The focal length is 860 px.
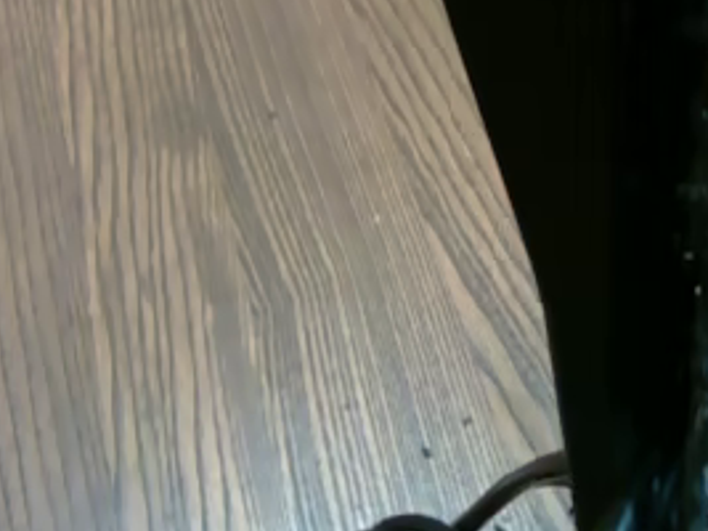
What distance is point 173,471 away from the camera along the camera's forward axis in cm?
39.1

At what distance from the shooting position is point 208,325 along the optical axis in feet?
1.39

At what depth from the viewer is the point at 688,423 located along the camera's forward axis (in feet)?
0.26

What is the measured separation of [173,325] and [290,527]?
0.375 ft

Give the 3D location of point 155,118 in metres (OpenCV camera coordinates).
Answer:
(-0.103, -0.079, 0.494)

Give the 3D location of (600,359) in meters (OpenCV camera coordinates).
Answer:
(0.023, 0.009, 0.080)

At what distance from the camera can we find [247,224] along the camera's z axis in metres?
0.45

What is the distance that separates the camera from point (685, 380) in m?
0.08

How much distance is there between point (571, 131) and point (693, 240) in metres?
0.01

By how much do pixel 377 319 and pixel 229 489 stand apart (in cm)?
9.7

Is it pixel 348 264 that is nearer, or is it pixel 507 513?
pixel 507 513

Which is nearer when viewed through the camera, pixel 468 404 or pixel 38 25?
pixel 468 404

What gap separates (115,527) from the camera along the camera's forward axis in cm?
38.4

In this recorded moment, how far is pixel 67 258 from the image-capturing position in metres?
0.46

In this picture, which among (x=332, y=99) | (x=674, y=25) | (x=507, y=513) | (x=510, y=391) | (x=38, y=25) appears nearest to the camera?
(x=674, y=25)

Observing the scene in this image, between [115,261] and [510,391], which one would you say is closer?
[510,391]

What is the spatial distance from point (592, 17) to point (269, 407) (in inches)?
13.62

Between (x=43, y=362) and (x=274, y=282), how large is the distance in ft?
0.36

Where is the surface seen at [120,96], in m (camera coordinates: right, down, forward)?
(-0.123, -0.092, 0.507)

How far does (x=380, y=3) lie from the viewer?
505mm

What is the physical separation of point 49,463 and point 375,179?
194mm

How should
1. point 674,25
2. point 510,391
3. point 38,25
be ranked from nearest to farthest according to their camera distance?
1. point 674,25
2. point 510,391
3. point 38,25

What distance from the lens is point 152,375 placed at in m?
0.42
